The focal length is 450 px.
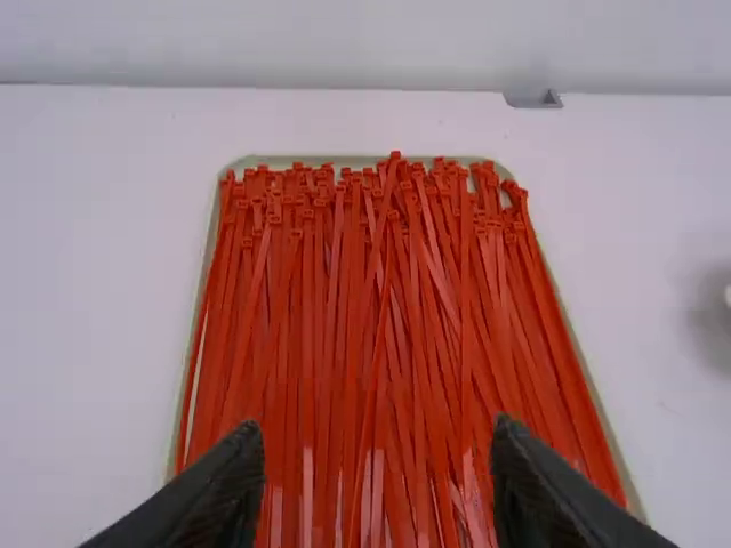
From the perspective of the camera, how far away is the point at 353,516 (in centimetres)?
23.1

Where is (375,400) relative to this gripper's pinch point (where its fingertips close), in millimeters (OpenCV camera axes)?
(-1, 39, 174)

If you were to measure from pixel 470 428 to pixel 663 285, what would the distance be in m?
0.218

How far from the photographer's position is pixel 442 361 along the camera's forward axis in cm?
28.5

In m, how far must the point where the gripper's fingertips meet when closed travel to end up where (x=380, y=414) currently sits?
0.173

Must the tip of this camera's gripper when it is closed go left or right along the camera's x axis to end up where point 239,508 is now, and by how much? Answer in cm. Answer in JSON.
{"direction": "left", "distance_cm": 2.5}

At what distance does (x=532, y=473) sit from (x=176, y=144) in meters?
0.431

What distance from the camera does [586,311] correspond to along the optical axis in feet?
1.103

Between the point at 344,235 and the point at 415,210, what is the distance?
0.061m

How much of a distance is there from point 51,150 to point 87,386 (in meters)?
0.247

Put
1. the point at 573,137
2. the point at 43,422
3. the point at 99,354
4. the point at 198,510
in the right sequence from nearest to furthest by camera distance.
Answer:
the point at 198,510
the point at 43,422
the point at 99,354
the point at 573,137

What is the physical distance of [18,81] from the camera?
18.51 inches

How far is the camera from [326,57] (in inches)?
19.11

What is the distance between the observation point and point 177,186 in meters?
0.379

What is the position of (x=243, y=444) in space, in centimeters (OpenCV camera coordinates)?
(-2.4, 3.0, 8.1)

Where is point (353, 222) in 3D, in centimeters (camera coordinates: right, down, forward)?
(-1.7, -4.4, 34.6)

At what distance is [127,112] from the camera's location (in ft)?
1.431

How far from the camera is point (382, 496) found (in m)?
0.238

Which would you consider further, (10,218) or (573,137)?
(573,137)

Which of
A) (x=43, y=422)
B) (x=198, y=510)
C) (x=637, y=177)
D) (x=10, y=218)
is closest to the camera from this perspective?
(x=198, y=510)

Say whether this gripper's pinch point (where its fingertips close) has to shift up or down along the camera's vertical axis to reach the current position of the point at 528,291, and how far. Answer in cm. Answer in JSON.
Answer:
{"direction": "up", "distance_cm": 2.5}

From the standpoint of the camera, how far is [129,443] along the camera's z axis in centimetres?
25.1

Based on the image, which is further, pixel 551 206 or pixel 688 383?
pixel 551 206

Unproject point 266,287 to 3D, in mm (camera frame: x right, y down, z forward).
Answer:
(-77, 6, 314)

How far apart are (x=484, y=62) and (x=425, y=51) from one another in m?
0.072
